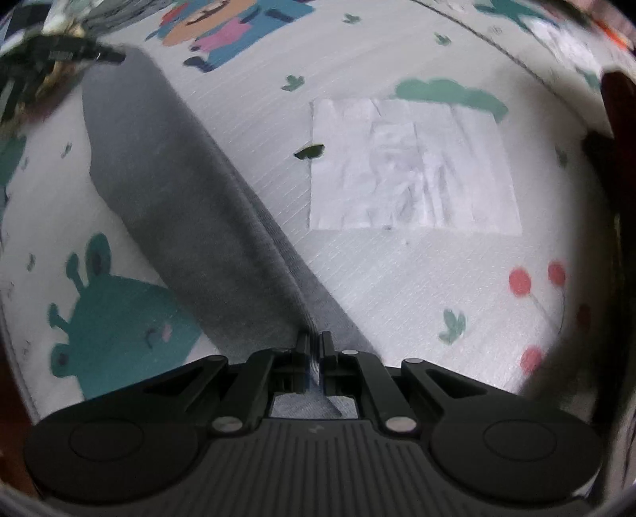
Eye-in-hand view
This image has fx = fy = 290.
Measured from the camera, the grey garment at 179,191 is 215 millimetres away.
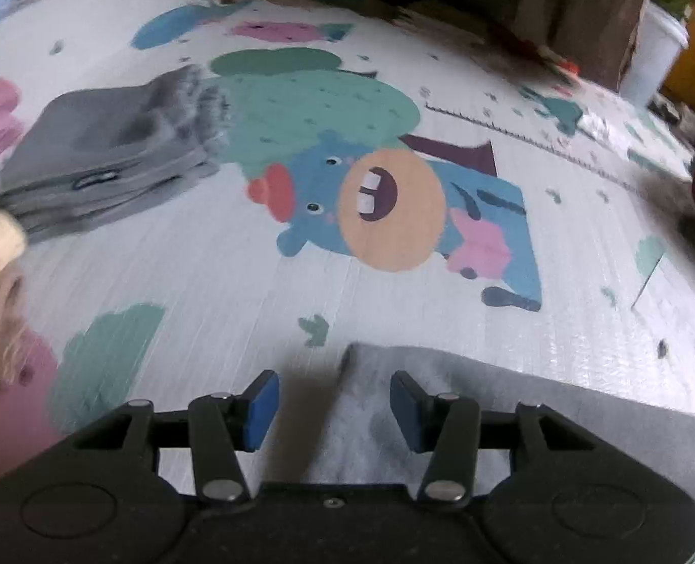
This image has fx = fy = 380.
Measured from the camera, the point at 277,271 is 280 millimetres away.
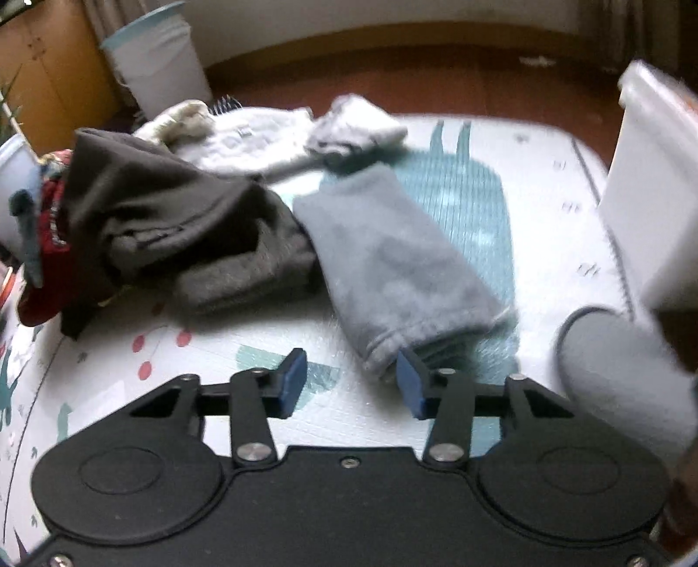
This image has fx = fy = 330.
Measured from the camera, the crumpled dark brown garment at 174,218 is 342 millimetres away.
